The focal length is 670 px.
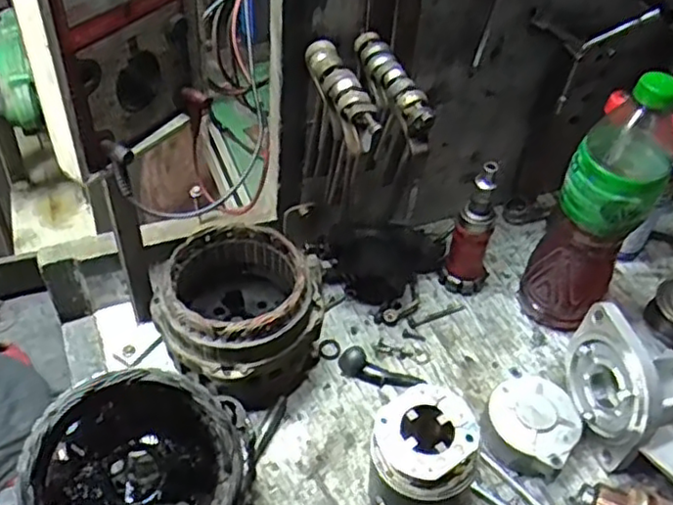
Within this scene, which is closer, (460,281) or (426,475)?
(426,475)

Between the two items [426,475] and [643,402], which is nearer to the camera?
[426,475]

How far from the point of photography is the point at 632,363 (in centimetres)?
54.4

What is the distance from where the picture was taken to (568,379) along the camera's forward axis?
0.64 m

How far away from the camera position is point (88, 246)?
62.2 cm

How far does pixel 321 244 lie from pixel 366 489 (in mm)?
244

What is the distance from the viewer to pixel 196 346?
1.717 ft

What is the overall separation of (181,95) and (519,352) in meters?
0.41

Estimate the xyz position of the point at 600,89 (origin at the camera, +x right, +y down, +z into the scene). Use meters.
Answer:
(0.284, -0.176, 0.721)

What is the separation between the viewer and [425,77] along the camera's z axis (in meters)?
0.61

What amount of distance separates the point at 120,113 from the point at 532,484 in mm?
442

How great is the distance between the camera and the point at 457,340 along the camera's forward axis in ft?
2.21

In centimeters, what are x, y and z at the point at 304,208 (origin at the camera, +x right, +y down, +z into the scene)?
(-3.2, -4.4, 67.6)

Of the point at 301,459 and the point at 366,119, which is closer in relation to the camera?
the point at 366,119

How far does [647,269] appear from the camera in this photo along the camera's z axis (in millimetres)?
765

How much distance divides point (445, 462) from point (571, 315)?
10.66 inches

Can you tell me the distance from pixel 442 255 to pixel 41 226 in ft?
1.77

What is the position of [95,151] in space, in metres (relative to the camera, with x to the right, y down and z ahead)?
(-0.155, -0.065, 0.429)

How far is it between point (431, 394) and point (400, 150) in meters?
0.19

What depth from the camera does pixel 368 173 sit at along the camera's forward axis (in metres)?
0.61

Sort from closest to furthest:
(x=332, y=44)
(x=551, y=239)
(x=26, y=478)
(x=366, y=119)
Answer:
(x=26, y=478), (x=366, y=119), (x=332, y=44), (x=551, y=239)

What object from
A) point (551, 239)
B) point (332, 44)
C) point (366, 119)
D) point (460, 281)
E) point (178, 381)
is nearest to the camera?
point (178, 381)

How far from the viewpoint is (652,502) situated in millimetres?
513
